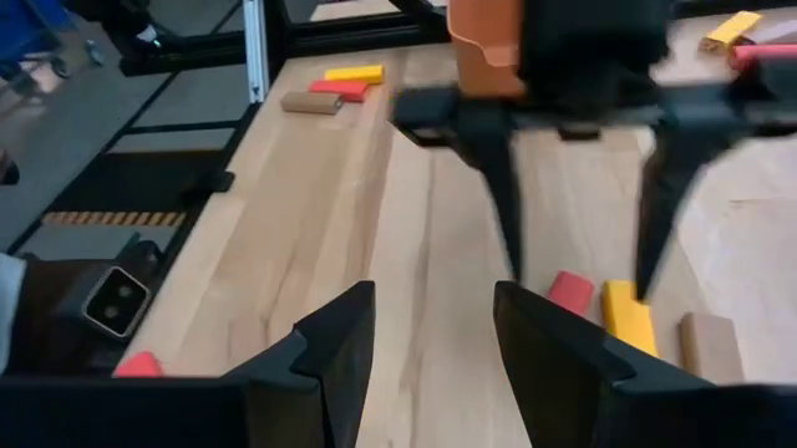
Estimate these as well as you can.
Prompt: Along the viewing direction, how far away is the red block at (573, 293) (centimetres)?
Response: 26.8

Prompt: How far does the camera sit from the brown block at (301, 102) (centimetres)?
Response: 48.4

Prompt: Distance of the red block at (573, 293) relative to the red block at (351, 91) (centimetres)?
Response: 34.2

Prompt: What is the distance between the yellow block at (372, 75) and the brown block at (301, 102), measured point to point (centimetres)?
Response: 9.3

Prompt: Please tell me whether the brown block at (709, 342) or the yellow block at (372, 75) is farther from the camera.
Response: yellow block

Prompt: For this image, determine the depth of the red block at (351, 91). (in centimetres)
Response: 47.9

